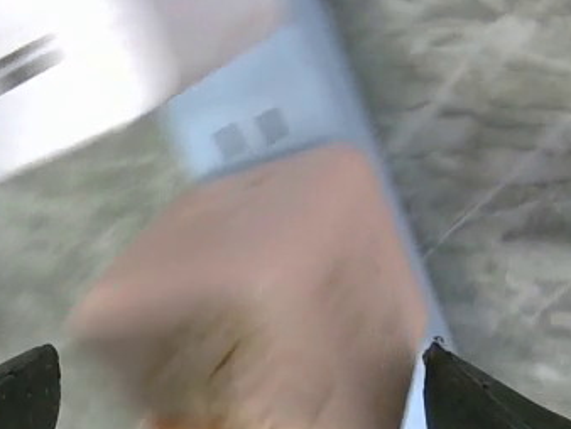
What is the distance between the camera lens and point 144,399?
0.14 m

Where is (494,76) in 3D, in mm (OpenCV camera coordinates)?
(51, -34, 170)

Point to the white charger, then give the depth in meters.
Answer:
(65, 39), 0.106 meters

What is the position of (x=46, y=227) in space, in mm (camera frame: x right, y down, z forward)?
(-90, 5, 246)

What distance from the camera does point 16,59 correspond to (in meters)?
0.11

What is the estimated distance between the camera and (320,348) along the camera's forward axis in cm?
11.8

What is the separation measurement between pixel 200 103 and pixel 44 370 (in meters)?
0.07

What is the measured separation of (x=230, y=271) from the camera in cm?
11.8

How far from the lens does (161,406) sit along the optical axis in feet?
0.44

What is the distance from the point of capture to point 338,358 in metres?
0.12

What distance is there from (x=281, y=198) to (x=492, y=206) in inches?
2.95

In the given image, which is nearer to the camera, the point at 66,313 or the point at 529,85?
the point at 529,85

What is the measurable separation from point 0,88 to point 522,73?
120 millimetres

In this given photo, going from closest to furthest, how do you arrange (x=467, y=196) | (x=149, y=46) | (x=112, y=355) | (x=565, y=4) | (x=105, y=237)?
(x=149, y=46) < (x=112, y=355) < (x=565, y=4) < (x=467, y=196) < (x=105, y=237)

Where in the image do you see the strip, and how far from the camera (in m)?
(291, 115), 0.164 m

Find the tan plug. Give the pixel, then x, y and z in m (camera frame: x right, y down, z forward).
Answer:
(266, 318), at (-0.003, 0.018, 0.115)

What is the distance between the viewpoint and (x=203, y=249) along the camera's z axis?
0.13 metres

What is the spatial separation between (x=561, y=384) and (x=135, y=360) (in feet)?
0.45

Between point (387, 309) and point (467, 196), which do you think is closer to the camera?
point (387, 309)

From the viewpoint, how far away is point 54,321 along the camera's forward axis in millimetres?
270
